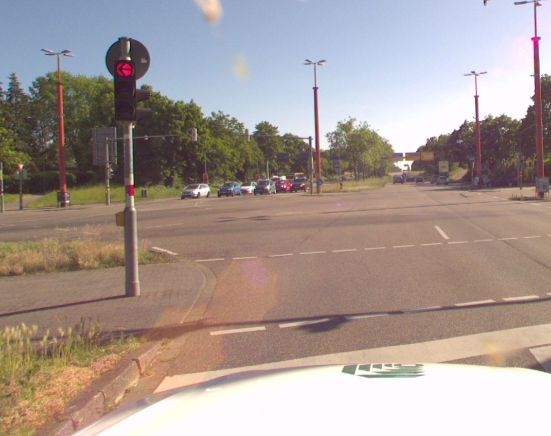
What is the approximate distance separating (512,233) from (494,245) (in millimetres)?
2261

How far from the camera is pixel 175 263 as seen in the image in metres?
10.2

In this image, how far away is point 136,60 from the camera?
742 centimetres

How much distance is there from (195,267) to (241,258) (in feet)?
3.81

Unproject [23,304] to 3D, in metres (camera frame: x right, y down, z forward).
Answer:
(-3.16, 1.07, 7.46)

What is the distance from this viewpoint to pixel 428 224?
15130 mm

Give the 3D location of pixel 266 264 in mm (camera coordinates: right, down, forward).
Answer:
(-63, 818, 9512)

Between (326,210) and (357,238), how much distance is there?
1089 centimetres

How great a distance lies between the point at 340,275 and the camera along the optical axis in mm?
8046

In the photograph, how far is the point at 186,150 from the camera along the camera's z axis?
226ft

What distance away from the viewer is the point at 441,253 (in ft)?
31.9

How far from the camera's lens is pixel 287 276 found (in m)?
8.21

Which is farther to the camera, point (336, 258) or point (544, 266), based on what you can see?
point (336, 258)

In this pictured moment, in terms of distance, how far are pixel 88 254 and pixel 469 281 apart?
23.6ft

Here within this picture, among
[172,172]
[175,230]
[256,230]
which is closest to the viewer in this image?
[256,230]

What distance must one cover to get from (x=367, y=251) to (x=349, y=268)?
1.90 metres

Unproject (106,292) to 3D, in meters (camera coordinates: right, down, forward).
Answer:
(-2.28, 1.01, 7.85)

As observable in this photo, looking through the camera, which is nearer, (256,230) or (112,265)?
(112,265)

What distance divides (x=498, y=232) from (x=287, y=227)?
6630 mm

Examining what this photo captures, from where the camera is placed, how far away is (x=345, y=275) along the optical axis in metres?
8.03

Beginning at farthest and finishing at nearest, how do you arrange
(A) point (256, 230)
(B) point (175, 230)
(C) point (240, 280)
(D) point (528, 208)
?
(D) point (528, 208)
(B) point (175, 230)
(A) point (256, 230)
(C) point (240, 280)

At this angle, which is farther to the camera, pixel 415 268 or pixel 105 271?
pixel 105 271

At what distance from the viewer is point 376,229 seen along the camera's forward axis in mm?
14441
